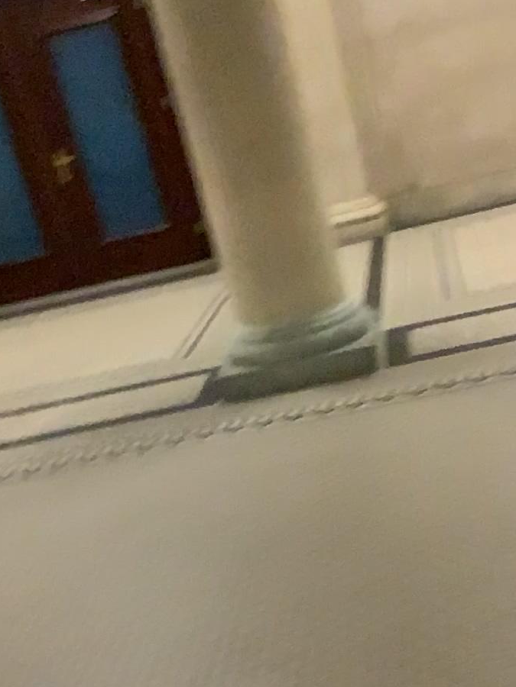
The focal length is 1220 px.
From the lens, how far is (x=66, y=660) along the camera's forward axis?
3261 mm

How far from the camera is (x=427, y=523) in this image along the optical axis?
11.6 ft

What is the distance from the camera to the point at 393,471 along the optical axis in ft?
13.3

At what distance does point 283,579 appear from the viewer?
11.2 feet

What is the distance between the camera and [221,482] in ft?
14.4
